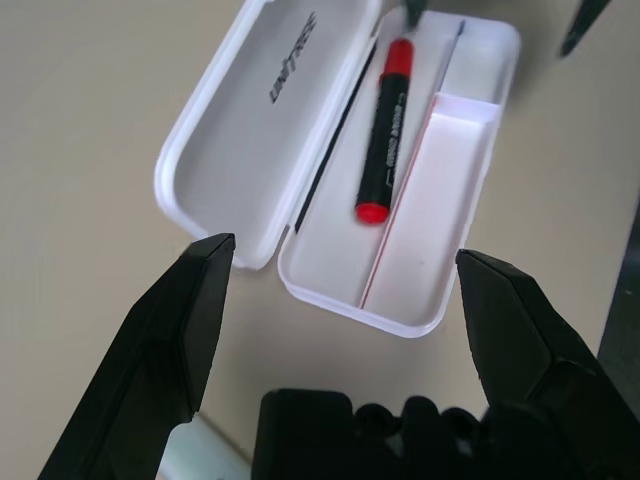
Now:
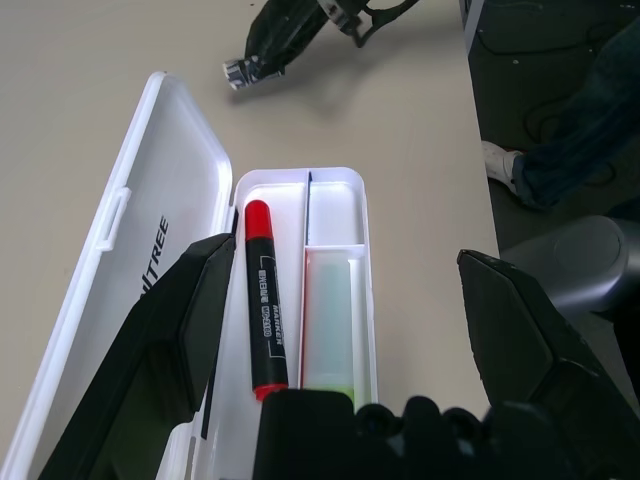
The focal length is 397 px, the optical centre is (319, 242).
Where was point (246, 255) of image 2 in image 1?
[380, 86]
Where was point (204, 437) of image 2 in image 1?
[296, 230]
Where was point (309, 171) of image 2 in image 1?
[463, 20]
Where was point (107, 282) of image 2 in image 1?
[256, 46]
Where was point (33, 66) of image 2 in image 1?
out of view
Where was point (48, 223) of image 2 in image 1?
[200, 23]
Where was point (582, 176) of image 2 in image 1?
out of view
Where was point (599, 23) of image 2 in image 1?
out of view
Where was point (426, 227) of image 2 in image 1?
[575, 105]
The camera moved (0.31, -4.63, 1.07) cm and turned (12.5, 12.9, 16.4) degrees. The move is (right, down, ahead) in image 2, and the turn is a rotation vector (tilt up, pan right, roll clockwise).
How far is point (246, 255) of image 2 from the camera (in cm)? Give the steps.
In image 1: (380, 86)
Lens distortion: small
Without the rotation = (380, 86) rotated by (-12.5, -12.9, -16.4) degrees = (258, 181)
Shift in y = 181 - 255 = -74 px
Pixels from centre = 181 - 242 = -61 px
Depth = (focal length × move down - pixels from centre × move ahead) / shift = (397 × (-4.63) - (-61) × 1.07) / (-74) = (-1838.11 - (-65.27)) / (-74) = -1772.84 / (-74) = 24.0 cm
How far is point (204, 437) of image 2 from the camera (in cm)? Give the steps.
In image 1: (296, 230)
Lens distortion: small
Without the rotation = (296, 230) rotated by (-12.5, -12.9, -16.4) degrees = (213, 339)
Shift in y = 339 - 437 = -98 px
Pixels from centre = 339 - 242 = 97 px
Depth = (focal length × move down - pixels from centre × move ahead) / shift = (397 × (-4.63) - 97 × 1.07) / (-98) = (-1838.11 - 103.79) / (-98) = -1941.9 / (-98) = 19.8 cm
